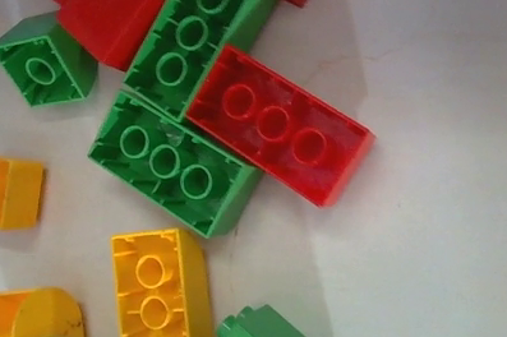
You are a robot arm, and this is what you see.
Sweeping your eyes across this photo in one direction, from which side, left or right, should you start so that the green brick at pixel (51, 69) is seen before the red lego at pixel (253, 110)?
left
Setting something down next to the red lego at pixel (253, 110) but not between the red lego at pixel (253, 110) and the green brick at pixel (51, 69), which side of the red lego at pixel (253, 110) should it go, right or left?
right
